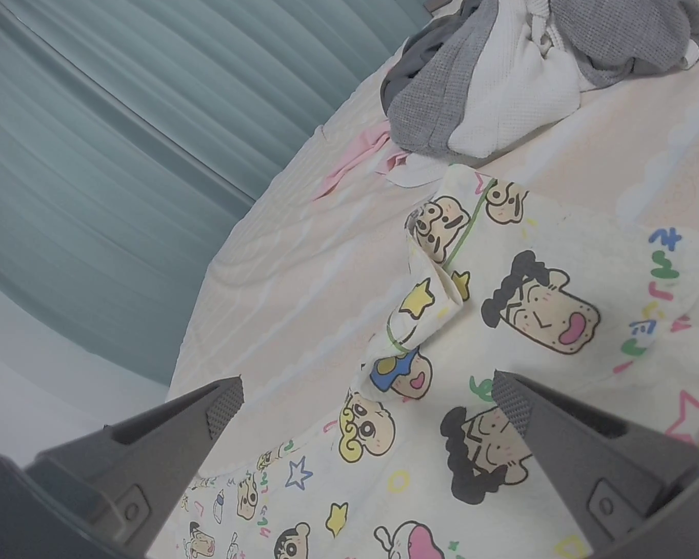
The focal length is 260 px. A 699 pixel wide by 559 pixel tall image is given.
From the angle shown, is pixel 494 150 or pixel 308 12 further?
pixel 308 12

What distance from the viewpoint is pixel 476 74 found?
14.9cm

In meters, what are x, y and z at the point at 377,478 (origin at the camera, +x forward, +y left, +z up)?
(0.132, -0.014, -0.112)

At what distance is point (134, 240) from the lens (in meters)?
1.198

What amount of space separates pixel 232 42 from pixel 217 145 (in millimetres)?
468

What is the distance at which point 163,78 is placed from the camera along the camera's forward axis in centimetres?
80.9

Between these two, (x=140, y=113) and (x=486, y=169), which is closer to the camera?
(x=486, y=169)

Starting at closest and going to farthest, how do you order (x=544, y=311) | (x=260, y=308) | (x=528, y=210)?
1. (x=544, y=311)
2. (x=528, y=210)
3. (x=260, y=308)

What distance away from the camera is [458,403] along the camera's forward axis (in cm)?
12.1

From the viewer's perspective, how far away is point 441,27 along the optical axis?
227 millimetres

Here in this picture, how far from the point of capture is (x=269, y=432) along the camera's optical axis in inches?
8.98

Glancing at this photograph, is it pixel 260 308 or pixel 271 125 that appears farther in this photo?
pixel 271 125

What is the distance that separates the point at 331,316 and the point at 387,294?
0.068 m

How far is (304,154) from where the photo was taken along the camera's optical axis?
0.817 metres

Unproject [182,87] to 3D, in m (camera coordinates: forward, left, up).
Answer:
(0.859, 0.747, 0.811)

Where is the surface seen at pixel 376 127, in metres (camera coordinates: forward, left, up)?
(0.384, -0.042, 0.243)

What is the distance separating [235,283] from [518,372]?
58.8cm

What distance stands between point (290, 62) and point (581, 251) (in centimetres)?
129.9

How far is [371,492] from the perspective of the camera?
129mm

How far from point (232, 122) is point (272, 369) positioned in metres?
1.167

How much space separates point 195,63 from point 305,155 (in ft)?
2.390

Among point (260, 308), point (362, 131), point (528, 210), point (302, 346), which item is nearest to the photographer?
point (528, 210)

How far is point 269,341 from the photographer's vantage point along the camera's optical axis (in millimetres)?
317
